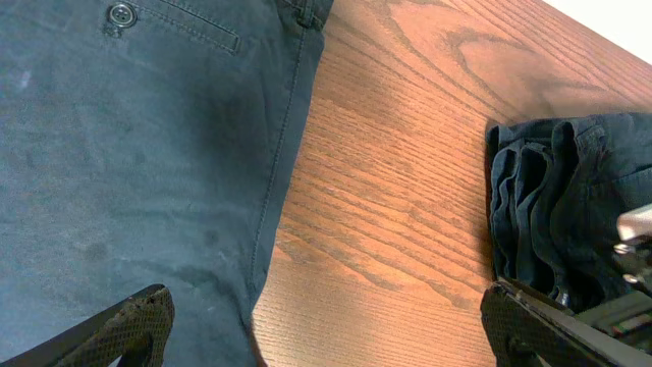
The side offset from the fingertips to the flat dark blue cotton shorts at pixel (121, 184) works out to 12.2 centimeters left.
Along the gripper's pointing direction, the flat dark blue cotton shorts at pixel (121, 184) lies ahead of the fingertips by 10.4 centimeters.
